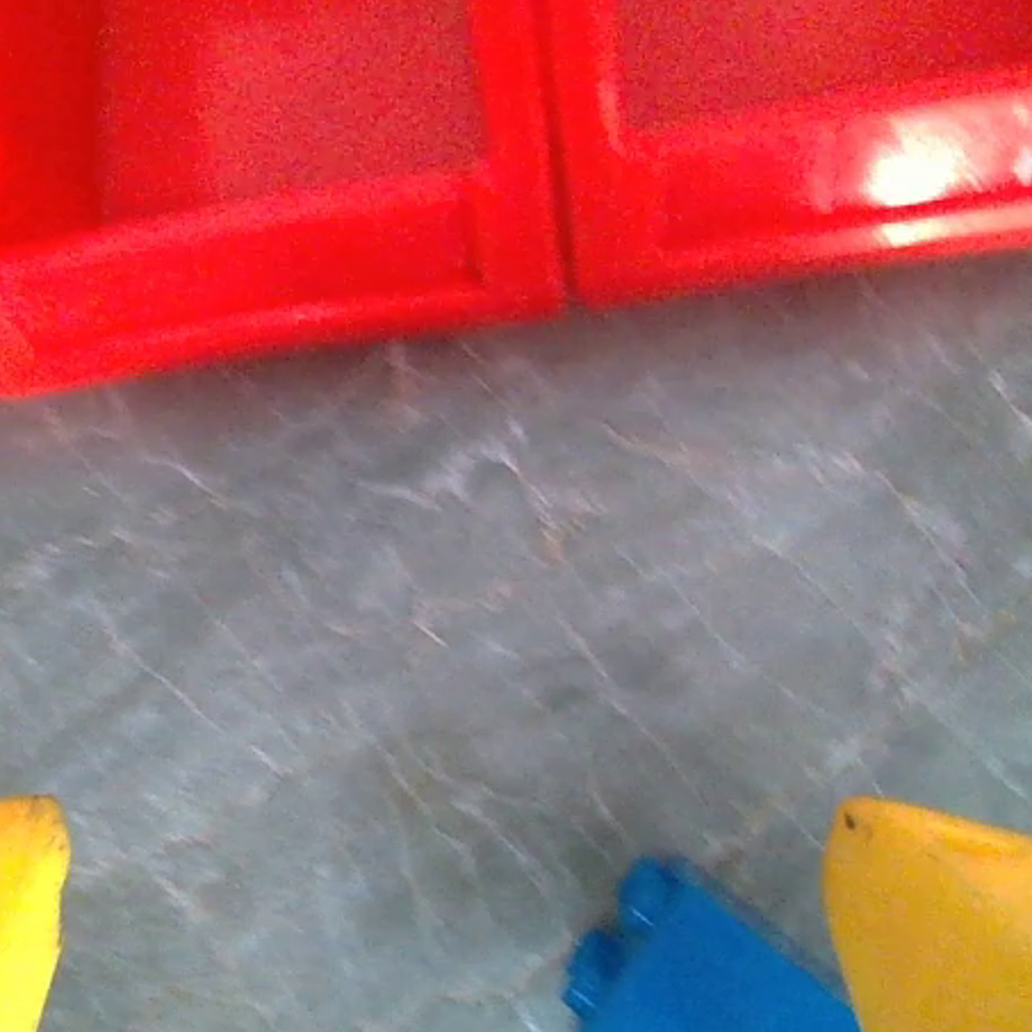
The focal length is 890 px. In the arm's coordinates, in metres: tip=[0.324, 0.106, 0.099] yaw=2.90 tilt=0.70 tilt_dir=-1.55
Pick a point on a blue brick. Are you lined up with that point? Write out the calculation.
Blue brick: pixel (709, 983)
Spot straight below the gripper: (539, 777)
Gap right in the picture ≈ 0.029 m
Gap up in the picture ≈ -0.028 m
Picture right, in the arm's axes = (cos(yaw), sin(yaw)) = (cos(2.90), sin(2.90)) = (-0.971, 0.239)
Picture up, in the arm's axes = (-sin(yaw), cos(yaw)) = (-0.239, -0.971)
Move = gap right × picture right + gap up × picture up = 0.029 × (-0.971, 0.239) + (-0.028) × (-0.239, -0.971) = (-0.021, 0.034) m
Goal = tip + move = (0.324, 0.106) + (-0.021, 0.034) = (0.303, 0.140) m
Distance to move = √((-0.021)² + 0.034²) = 0.040 m
Lined up (within 0.02 m)? 0.040 ≥ 0.02, so no
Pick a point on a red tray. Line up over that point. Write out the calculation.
Red tray: pixel (276, 254)
Spot straight below the gripper: (539, 777)
Gap right in the picture ≈ -0.041 m
Gap up in the picture ≈ 0.094 m
Picture right, in the arm's axes = (cos(yaw), sin(yaw)) = (cos(2.90), sin(2.90)) = (-0.971, 0.239)
Picture up, in the arm's axes = (-sin(yaw), cos(yaw)) = (-0.239, -0.971)
Move = gap right × picture right + gap up × picture up = -0.041 × (-0.971, 0.239) + 0.094 × (-0.239, -0.971) = (0.017, -0.101) m
Goal = tip + move = (0.324, 0.106) + (0.017, -0.101) = (0.341, 0.005) m
Distance to move = √(0.017² + (-0.101)²) = 0.102 m
Lined up to begin with (within 0.02 m)? 0.102 ≥ 0.02, so no
